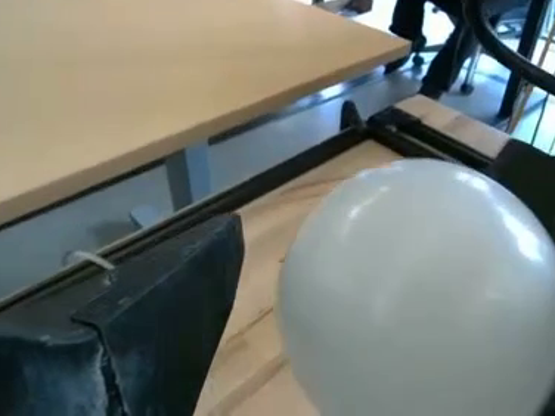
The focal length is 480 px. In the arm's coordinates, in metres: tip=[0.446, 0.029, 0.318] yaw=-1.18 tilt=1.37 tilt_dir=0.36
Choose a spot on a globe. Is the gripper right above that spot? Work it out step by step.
Globe: pixel (425, 278)
Spot straight below the gripper: below the picture
Error right in the picture ≈ 0.004 m
Error up in the picture ≈ -0.018 m, ignoring height (the point only appears above the landing spot because of the viewpoint)
Picture right, in the arm's axes = (cos(yaw), sin(yaw)) = (cos(-1.18), sin(-1.18)) = (0.381, -0.925)
Picture up, in the arm's axes = (-sin(yaw), cos(yaw)) = (0.925, 0.381)
Move = error right · picture right + error up · picture up = 0.004 · (0.381, -0.925) + (-0.018) · (0.925, 0.381) = (-0.015, -0.011) m
New position = tip + move = (0.446, 0.029) + (-0.015, -0.011) = (0.431, 0.018) m
Length of the move = √((-0.015)² + (-0.011)²) = 0.019 m
Lined up (within 0.02 m)? 0.019 < 0.02, so yes
